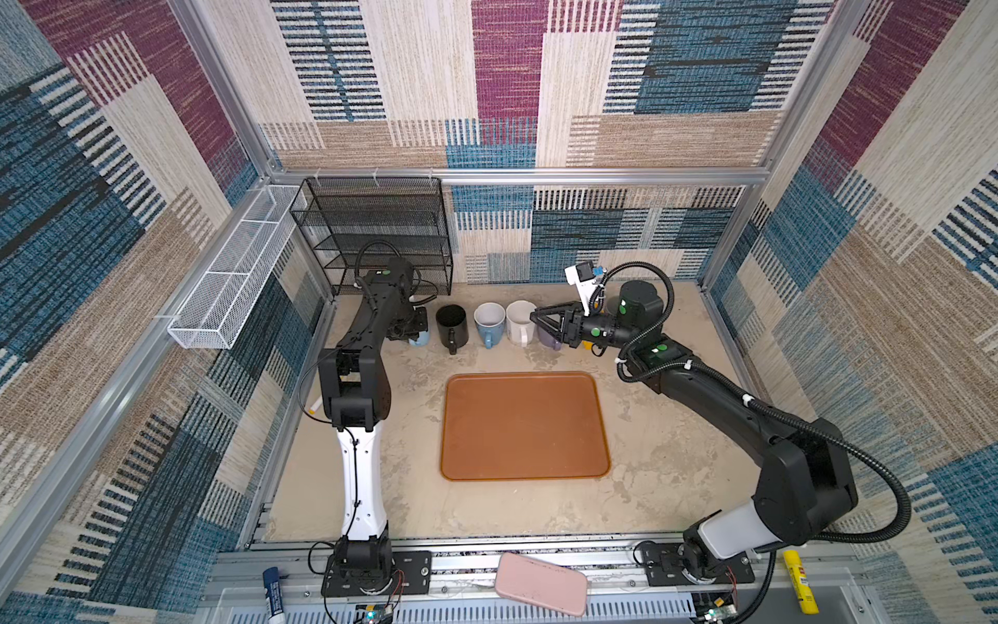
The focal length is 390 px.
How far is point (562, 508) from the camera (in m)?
0.83
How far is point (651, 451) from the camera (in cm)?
89.8
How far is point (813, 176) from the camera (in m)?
0.83
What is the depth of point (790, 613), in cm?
70.5
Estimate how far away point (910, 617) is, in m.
0.67
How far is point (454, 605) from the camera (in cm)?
72.0
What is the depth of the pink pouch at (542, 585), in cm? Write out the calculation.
Actual span ≈ 16.8 cm
Edges: (496, 573), (588, 597)
Span in the image = √((588 - 496)² + (597 - 573)²) = 95 px
Distance = focal length · actual span / span in the image = 390 · 16.8 / 95 = 69.0 cm
